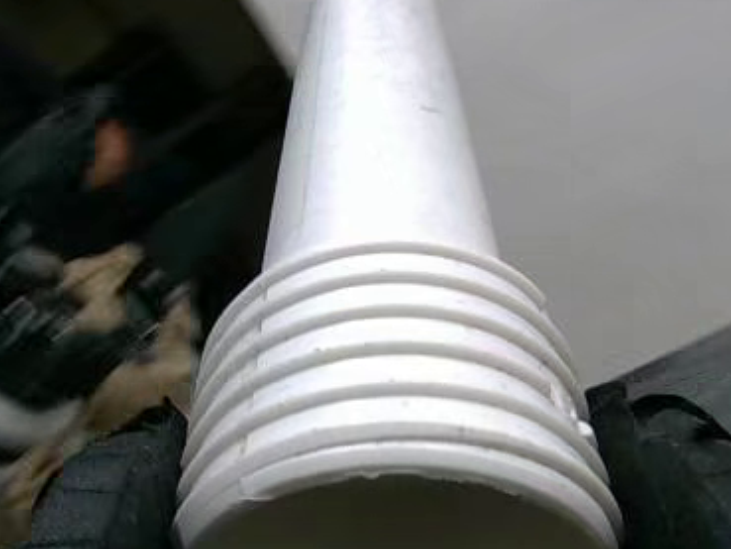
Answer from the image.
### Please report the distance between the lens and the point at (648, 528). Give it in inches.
3.0

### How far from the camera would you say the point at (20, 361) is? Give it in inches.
11.0

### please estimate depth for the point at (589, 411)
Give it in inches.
3.5

